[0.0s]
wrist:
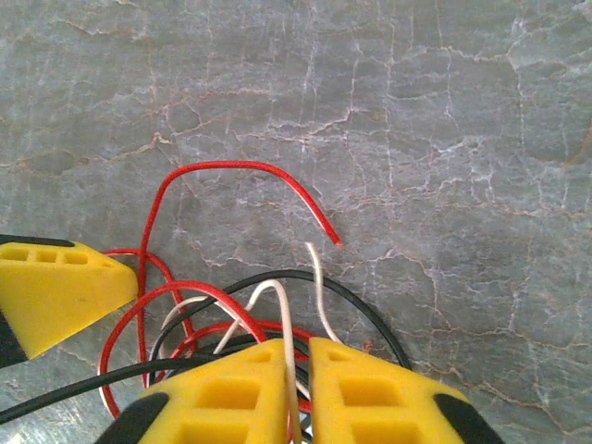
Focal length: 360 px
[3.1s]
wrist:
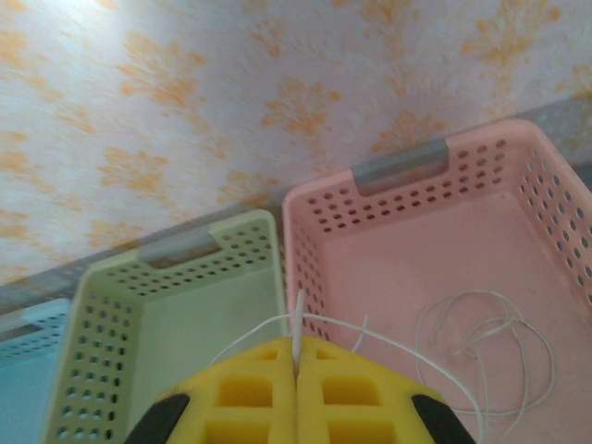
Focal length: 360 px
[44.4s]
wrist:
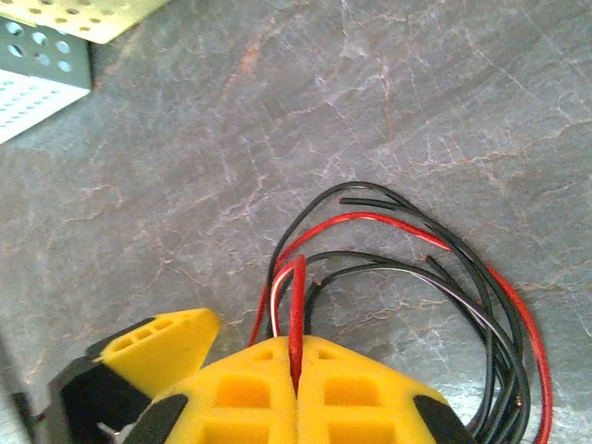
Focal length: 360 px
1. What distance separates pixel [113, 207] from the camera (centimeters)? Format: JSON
{"value_cm": 29.0}
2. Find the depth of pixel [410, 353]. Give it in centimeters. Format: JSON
{"value_cm": 16.9}
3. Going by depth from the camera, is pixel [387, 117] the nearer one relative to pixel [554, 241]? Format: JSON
{"value": false}
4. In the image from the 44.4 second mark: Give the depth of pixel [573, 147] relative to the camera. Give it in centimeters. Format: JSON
{"value_cm": 13.4}
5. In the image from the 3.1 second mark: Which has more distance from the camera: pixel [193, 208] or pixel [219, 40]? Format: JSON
{"value": "pixel [193, 208]"}
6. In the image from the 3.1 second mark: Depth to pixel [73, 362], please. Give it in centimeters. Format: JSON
{"value_cm": 31.6}
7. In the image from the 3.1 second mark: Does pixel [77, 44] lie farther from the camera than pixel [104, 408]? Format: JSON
{"value": false}
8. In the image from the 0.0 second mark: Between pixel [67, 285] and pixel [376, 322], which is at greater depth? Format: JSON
{"value": "pixel [67, 285]"}
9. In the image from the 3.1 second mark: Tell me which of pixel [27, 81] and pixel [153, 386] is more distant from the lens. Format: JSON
{"value": "pixel [153, 386]"}
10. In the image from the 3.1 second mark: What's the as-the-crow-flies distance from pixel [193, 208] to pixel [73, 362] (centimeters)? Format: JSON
{"value_cm": 17.1}
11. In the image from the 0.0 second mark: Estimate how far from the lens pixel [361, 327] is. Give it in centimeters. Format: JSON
{"value_cm": 13.4}
